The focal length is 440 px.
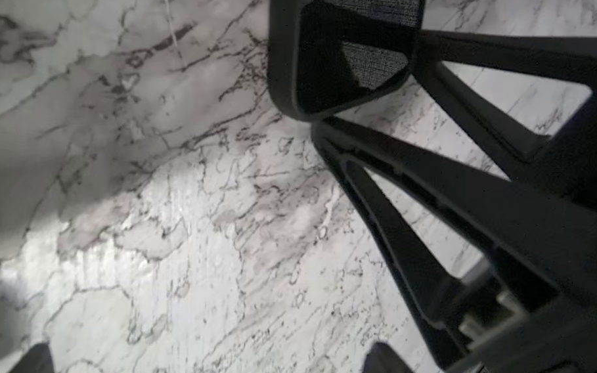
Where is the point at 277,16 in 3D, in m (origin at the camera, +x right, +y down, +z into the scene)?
(-0.006, -0.045, 0.123)

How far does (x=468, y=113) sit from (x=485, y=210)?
0.261ft

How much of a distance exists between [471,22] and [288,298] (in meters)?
0.16

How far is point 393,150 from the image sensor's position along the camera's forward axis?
13.5 centimetres

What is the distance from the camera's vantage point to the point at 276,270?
16.9 centimetres

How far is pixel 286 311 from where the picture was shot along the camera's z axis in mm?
184

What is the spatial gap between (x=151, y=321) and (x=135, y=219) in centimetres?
3.2

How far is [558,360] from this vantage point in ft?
0.40

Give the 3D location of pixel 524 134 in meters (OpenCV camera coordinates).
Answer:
(0.084, -0.020, 0.192)

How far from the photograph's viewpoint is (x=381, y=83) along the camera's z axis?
16.9 centimetres

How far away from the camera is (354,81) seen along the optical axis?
15.5 cm

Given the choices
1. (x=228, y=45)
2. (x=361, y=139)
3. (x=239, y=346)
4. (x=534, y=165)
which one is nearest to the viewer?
(x=228, y=45)

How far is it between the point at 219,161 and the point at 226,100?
0.68 inches

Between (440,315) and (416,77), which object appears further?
(416,77)

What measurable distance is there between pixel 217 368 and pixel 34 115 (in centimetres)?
10.9

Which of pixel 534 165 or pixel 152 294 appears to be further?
pixel 534 165

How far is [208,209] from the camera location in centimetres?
13.1

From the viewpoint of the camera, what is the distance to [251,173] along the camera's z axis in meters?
0.14

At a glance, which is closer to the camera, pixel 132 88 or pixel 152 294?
pixel 132 88

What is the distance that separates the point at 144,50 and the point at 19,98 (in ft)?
0.10

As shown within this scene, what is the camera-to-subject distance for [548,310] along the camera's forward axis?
0.373 feet

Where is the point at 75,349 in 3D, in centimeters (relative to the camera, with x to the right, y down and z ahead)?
(-5.7, 3.9, 10.9)

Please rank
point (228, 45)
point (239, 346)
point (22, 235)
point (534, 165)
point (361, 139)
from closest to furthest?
point (22, 235) < point (228, 45) < point (361, 139) < point (239, 346) < point (534, 165)
